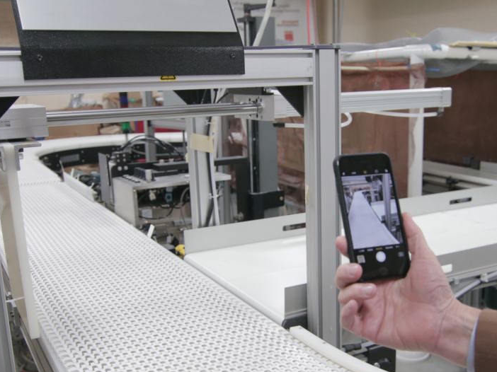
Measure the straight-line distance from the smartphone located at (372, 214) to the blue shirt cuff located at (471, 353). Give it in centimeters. 20.5
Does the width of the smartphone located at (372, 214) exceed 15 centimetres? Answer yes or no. no
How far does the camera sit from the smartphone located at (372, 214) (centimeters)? 94.2
